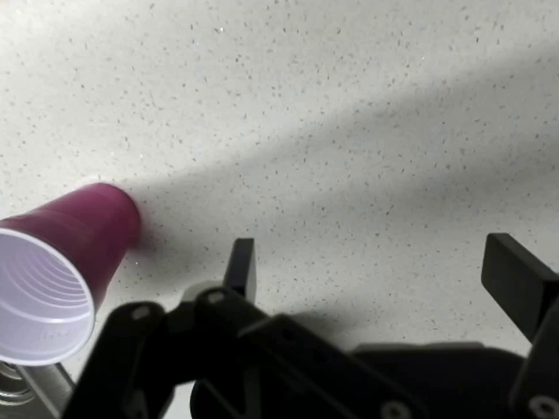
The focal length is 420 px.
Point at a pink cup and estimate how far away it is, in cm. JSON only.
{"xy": [20, 271], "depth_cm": 29.0}
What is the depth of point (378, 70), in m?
0.297
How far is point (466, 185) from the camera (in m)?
0.327
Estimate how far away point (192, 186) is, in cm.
33.7
